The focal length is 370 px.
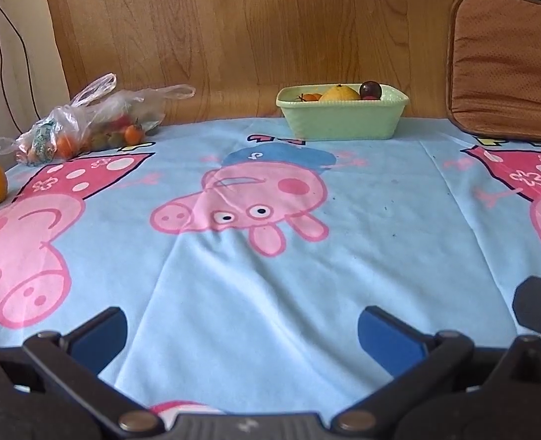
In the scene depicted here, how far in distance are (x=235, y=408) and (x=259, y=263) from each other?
0.106m

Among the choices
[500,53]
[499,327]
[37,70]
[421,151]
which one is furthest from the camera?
[37,70]

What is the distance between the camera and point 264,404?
0.160 metres

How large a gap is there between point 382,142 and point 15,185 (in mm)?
502

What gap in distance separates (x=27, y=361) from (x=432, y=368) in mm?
96

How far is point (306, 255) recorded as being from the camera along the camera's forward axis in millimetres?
249

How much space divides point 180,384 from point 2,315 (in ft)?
0.529

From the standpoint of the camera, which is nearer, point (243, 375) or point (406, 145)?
point (243, 375)

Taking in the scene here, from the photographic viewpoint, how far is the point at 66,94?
0.652 metres

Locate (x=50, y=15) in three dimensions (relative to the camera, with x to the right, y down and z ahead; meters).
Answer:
(-0.429, -0.412, 0.555)

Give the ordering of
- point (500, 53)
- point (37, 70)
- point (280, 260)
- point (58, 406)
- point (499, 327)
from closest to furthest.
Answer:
1. point (58, 406)
2. point (499, 327)
3. point (280, 260)
4. point (500, 53)
5. point (37, 70)

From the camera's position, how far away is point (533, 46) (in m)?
0.445

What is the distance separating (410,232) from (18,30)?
823 millimetres

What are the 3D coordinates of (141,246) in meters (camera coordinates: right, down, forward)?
(-0.101, 0.021, 0.278)

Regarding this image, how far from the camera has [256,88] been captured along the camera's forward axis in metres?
0.600

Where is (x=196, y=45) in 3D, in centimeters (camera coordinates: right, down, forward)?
(-12.3, -29.7, 57.3)

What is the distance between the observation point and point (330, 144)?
426 mm

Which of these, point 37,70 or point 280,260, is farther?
point 37,70

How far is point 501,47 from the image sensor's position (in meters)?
0.463

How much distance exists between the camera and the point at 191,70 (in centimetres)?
59.9

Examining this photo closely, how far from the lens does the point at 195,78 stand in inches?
23.85

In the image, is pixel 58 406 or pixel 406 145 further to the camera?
pixel 406 145

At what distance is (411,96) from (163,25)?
438 millimetres
